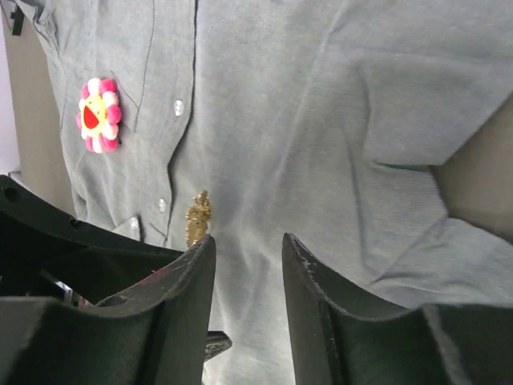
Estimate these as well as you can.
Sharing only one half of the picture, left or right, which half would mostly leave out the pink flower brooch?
right
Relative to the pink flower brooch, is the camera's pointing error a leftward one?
no
